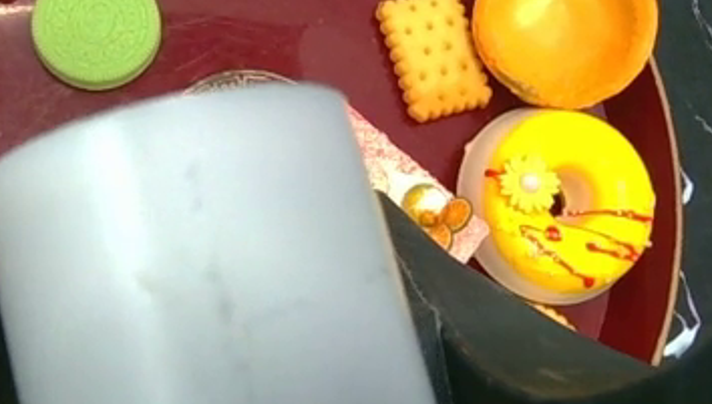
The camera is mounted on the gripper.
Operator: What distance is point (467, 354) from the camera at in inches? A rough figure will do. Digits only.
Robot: 3
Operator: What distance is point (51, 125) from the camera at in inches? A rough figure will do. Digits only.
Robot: 11
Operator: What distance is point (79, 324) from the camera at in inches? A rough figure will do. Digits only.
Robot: 3
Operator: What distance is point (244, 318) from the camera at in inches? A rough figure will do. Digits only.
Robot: 3
